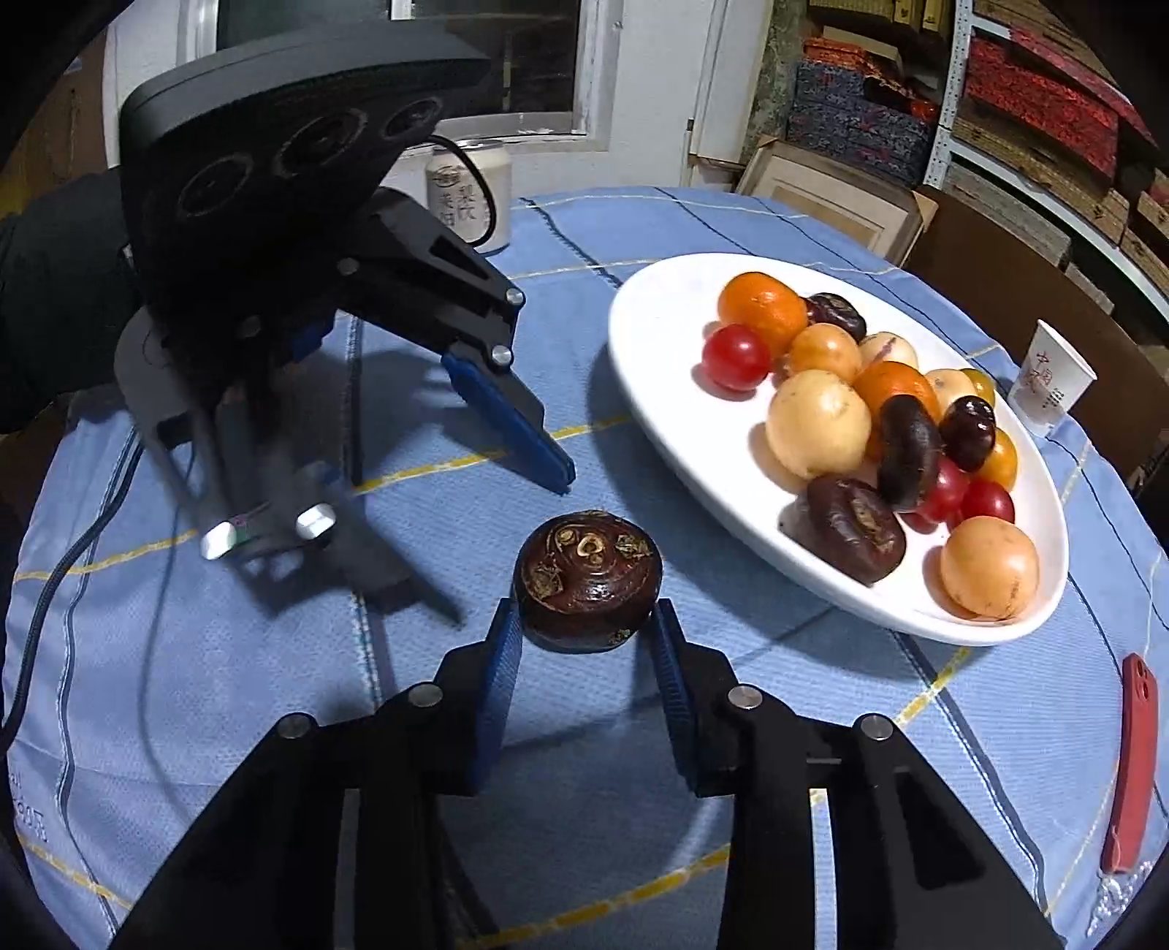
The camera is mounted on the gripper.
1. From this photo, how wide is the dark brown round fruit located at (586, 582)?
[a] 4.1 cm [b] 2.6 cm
a
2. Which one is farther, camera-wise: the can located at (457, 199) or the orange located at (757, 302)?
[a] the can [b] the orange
a
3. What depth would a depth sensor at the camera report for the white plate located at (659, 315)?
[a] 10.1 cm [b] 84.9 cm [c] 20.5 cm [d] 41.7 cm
c
